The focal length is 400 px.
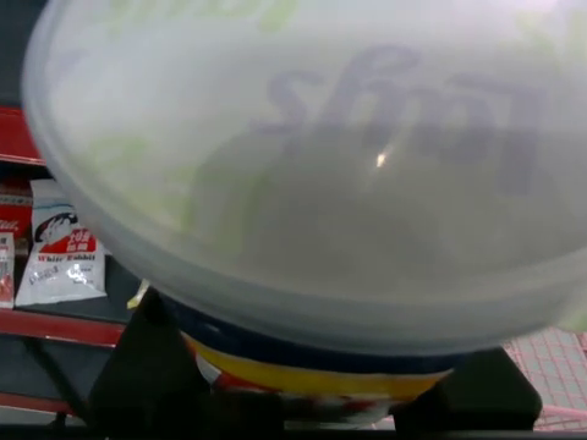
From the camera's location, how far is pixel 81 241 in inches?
24.65

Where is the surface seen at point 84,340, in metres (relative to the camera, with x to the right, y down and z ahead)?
(-0.339, 0.196, 0.620)

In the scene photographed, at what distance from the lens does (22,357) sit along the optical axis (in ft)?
2.99

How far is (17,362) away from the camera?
905mm

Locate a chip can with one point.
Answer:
[333, 159]

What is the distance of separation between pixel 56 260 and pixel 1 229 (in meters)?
0.11

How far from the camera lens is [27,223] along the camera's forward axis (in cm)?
63.1

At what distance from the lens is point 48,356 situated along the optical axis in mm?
922

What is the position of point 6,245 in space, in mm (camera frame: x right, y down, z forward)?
(-461, 40, 601)

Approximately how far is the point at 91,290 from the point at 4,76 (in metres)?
0.41

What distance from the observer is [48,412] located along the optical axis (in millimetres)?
905

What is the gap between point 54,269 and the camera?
60.6 centimetres

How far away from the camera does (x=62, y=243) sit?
2.035 ft
